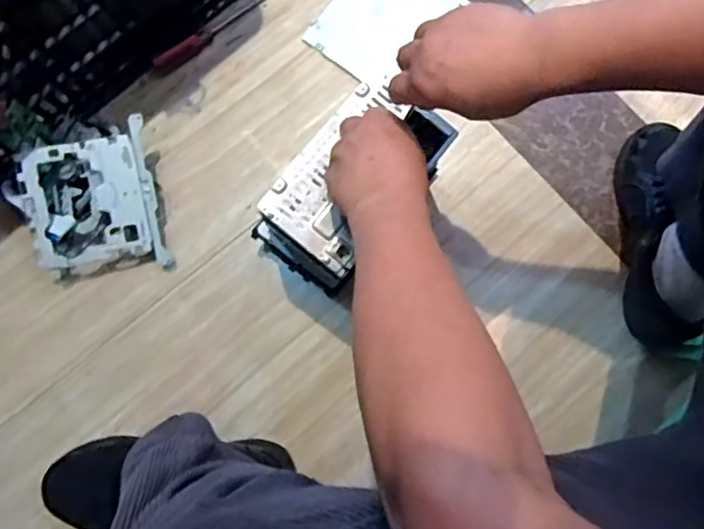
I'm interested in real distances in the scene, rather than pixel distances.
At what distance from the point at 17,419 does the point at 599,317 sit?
2.319ft

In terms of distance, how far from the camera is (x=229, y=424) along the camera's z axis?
0.732 m

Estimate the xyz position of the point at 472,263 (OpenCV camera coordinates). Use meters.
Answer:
(0.148, -0.002, 0.736)

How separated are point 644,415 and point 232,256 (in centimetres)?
52.1

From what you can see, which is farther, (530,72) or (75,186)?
(75,186)

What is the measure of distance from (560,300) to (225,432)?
1.395ft

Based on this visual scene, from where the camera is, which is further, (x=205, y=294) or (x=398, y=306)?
(x=205, y=294)

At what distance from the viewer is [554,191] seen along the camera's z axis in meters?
0.737

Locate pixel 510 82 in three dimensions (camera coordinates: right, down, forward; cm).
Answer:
(10.4, -11.9, 38.4)

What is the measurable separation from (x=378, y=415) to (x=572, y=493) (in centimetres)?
15.7

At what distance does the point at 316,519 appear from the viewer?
0.891 ft

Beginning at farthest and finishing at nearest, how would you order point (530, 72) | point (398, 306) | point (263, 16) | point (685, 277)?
point (263, 16), point (685, 277), point (530, 72), point (398, 306)

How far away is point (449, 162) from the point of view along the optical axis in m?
0.754

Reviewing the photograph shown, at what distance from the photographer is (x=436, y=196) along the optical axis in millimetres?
747

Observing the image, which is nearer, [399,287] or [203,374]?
[399,287]

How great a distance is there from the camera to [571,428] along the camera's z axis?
69.8cm

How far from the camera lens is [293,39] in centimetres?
79.2

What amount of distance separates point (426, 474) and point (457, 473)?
14mm

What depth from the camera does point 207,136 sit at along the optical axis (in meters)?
0.781

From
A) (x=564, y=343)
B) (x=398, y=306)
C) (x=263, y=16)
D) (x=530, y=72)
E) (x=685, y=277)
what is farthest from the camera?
(x=263, y=16)

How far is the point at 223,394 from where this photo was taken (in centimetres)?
74.1

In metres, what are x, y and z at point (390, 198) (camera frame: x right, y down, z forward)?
(0.028, -0.047, 0.425)

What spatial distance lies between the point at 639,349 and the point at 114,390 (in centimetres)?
62.4
